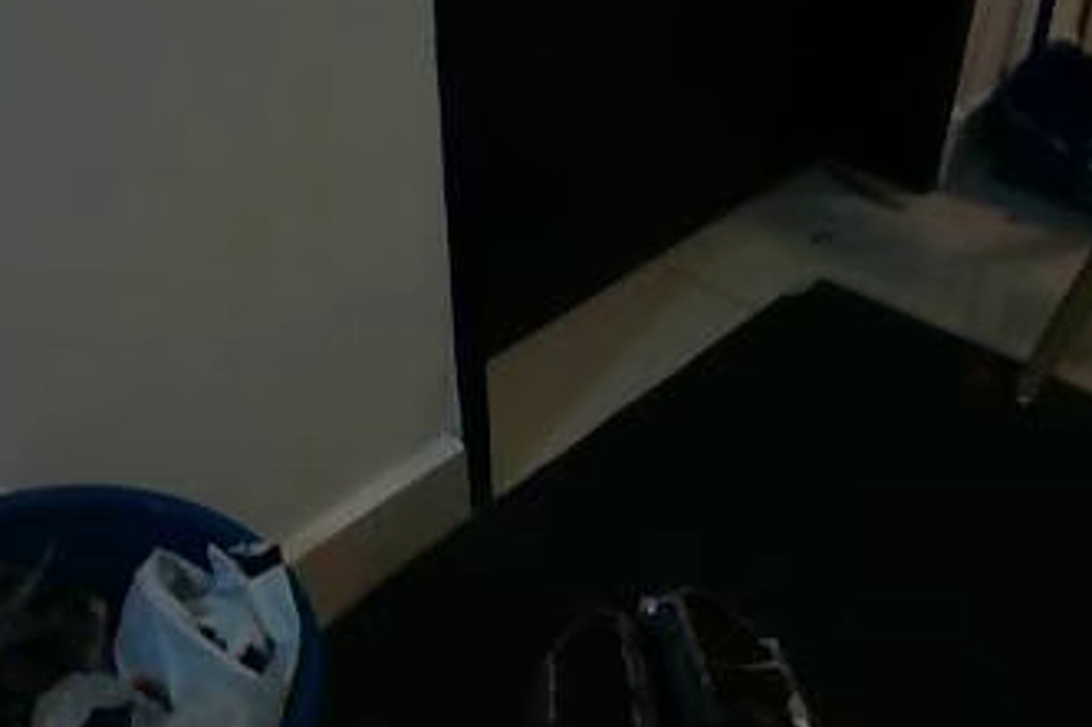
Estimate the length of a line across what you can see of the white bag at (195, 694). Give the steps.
Real span ≈ 9.0 cm
Endpoints: (139, 694), (291, 694)
Span in pixels = 291 − 139 = 152 px
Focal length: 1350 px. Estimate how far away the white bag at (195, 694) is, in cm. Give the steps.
Distance = focal length × real span ÷ span in pixels = 1350 × 9.0 ÷ 152 = 79.9 cm
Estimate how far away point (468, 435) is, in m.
1.176
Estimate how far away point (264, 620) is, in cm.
79.0
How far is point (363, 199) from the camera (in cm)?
96.9
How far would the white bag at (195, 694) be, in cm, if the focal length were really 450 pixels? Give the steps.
Distance = focal length × real span ÷ span in pixels = 450 × 9.0 ÷ 152 = 26.6 cm
